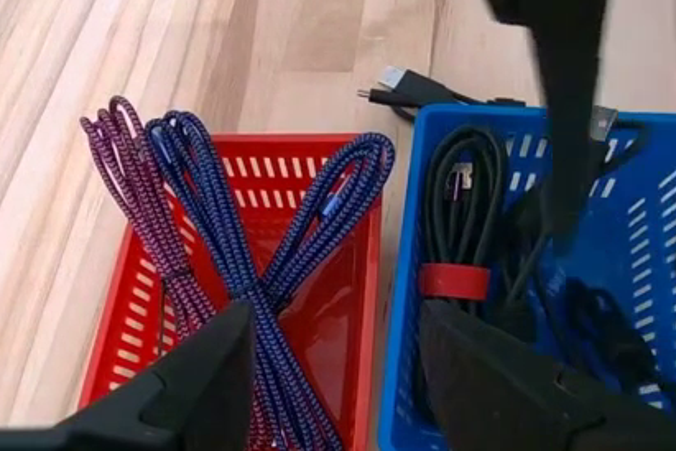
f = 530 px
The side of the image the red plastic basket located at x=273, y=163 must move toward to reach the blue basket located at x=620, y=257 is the right.
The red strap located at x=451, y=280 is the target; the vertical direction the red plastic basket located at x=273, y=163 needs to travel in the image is down.
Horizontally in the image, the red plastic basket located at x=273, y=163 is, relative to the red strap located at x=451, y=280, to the left.
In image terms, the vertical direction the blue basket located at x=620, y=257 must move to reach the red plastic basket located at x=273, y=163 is up.
